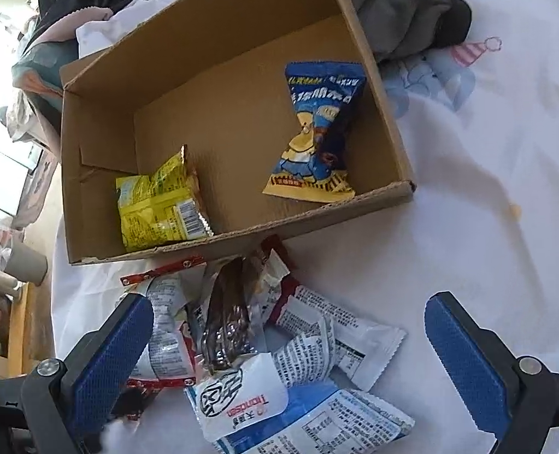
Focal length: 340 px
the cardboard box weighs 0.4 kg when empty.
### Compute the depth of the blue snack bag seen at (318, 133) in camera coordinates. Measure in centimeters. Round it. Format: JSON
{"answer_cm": 22}

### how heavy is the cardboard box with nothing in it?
0.4 kg

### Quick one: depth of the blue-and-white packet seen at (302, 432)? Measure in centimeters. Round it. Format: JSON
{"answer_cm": 15}

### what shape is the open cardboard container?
rectangular

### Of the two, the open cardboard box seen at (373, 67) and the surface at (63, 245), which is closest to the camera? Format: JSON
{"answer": "open cardboard box seen at (373, 67)"}

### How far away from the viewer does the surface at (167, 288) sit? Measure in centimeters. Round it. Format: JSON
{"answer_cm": 25}

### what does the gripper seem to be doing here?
sorting snack packets into a box

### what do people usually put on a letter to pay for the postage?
a stamp

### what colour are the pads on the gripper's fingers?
blue

